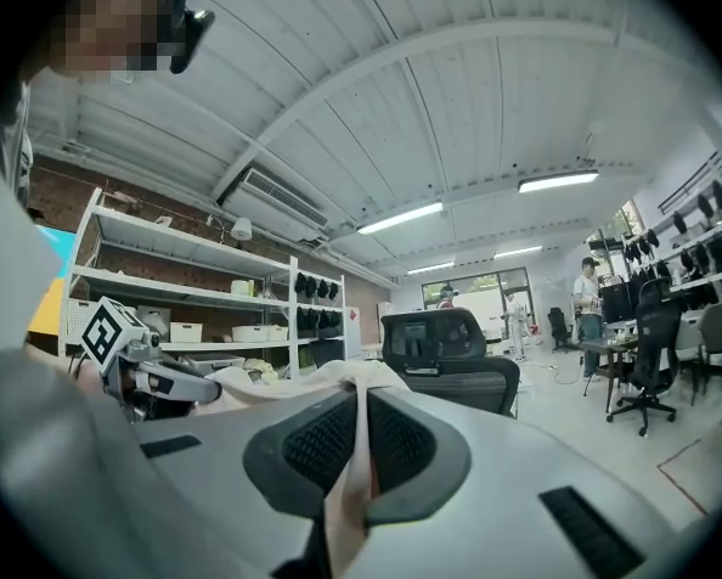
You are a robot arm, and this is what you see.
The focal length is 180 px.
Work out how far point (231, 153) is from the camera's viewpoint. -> It's 150.1 centimetres away.
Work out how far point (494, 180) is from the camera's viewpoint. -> It's 199.9 centimetres away.
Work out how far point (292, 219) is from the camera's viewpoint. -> It's 237.6 centimetres away.
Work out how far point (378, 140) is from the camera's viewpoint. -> It's 159.9 centimetres away.
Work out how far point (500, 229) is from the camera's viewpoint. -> It's 330.2 centimetres away.
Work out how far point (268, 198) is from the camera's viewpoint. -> It's 203.6 centimetres away.
